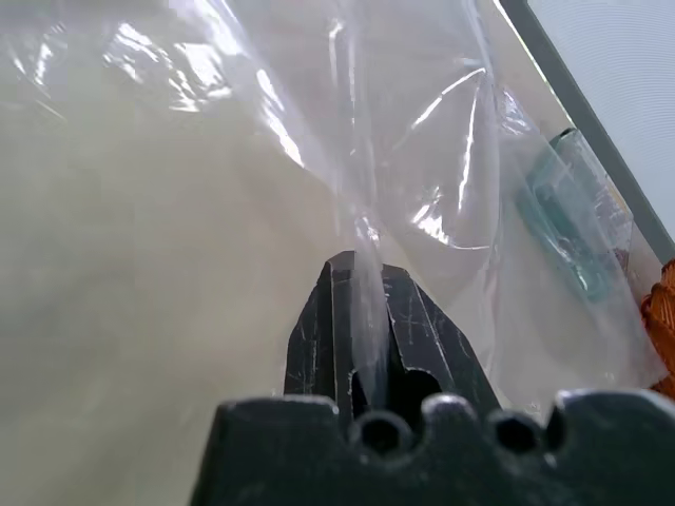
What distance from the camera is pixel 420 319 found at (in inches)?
2.84

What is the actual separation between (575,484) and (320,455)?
1.18 inches

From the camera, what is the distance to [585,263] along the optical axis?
336mm

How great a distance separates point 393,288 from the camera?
0.079m

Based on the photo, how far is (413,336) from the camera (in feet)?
0.225

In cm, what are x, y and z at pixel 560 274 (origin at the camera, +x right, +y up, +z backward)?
(17.9, -1.7, -32.4)

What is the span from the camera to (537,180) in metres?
0.322

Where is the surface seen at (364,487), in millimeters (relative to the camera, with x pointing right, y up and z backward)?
(4, -27, -48)

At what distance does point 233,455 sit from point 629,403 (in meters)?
0.053

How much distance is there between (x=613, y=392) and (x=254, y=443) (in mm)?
49

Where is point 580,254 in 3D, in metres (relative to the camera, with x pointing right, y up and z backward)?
(0.202, -0.002, -0.335)

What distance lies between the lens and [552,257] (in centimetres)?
32.8

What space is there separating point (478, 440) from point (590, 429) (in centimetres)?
1.4

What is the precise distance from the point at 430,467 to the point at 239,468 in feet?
0.077

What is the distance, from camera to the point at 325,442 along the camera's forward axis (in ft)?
0.178

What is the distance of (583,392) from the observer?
57 mm

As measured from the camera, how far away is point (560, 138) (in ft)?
1.154
